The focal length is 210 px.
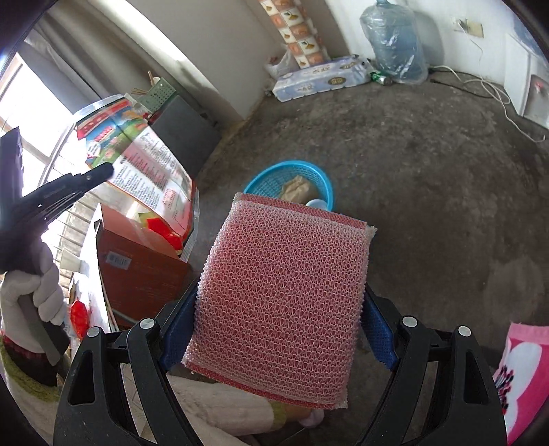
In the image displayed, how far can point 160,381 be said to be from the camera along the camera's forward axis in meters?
0.043

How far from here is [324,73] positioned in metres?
0.802

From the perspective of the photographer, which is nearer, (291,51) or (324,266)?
(324,266)

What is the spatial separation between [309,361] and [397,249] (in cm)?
54.0

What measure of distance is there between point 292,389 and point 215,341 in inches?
1.66

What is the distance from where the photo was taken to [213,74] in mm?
860

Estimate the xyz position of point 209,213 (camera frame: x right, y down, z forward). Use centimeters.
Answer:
(-31.9, -5.5, 91.7)

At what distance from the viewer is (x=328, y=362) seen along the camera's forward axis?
77 millimetres

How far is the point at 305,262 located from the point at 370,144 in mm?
720

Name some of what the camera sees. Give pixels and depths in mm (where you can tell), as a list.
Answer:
- blue basket [264, 178]: 541 mm
- pink mesh scouring sponge [280, 302]
- brown cabinet [137, 261]: 631 mm

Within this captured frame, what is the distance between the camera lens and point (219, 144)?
111.3 cm

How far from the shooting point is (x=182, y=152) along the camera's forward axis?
100.0 centimetres

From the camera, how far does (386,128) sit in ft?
2.168

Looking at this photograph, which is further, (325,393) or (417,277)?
(417,277)

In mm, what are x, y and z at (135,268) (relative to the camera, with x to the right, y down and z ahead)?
(-531, 158, 630)

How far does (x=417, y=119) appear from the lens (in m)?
0.609

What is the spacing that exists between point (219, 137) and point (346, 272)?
1249 mm
